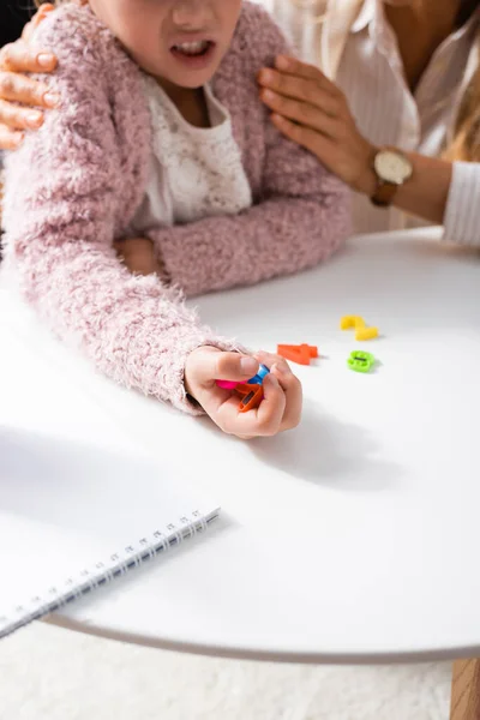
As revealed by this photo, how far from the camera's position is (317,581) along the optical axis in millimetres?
419

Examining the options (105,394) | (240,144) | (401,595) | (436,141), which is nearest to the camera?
(401,595)

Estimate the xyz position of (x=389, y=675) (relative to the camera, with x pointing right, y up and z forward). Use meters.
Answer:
(0.20, -0.42, 0.99)

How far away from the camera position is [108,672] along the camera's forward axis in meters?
1.00

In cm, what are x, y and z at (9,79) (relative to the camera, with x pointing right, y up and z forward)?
(-24, 29, 76)

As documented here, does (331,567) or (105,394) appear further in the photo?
(105,394)

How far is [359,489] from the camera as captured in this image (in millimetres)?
498

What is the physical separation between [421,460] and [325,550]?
0.13 metres

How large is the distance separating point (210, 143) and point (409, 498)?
51cm

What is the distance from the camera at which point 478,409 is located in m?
0.59

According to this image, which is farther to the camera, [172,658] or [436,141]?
[436,141]

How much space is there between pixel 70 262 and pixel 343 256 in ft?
1.18

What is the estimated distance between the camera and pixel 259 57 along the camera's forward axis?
88 centimetres

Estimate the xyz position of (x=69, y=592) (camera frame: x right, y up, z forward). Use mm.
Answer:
(-91, -124, 399)

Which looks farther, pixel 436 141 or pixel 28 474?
pixel 436 141

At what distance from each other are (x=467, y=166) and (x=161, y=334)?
54 centimetres

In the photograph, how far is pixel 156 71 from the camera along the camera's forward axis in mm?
798

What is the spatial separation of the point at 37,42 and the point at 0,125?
97 mm

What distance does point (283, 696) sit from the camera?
0.96 meters

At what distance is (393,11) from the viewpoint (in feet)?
3.92

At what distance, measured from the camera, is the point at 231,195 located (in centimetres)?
88

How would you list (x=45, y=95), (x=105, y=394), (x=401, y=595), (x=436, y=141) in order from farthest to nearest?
1. (x=436, y=141)
2. (x=45, y=95)
3. (x=105, y=394)
4. (x=401, y=595)

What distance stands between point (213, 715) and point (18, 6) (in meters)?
0.98
